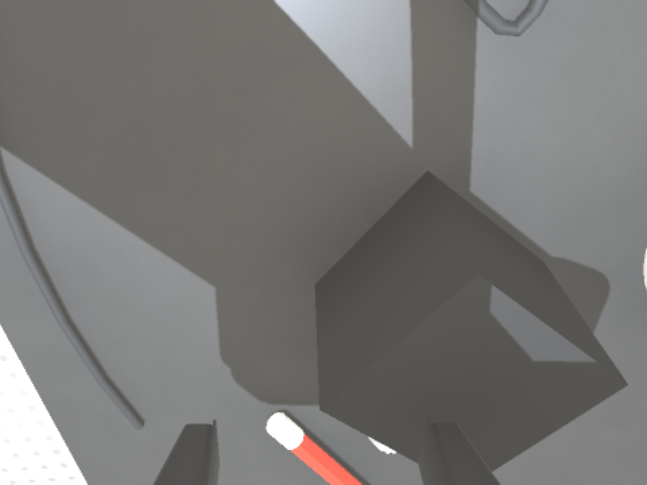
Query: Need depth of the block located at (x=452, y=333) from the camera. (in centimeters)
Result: Roughly 13.3 centimeters.
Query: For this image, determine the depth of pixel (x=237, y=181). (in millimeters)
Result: Roughly 171 millimeters.
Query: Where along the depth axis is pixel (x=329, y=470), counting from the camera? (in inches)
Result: Roughly 9.3 inches.
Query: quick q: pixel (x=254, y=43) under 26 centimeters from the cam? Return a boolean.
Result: True
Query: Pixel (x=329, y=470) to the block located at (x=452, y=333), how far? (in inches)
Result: Roughly 5.2 inches.
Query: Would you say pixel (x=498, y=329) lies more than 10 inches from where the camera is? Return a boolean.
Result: False
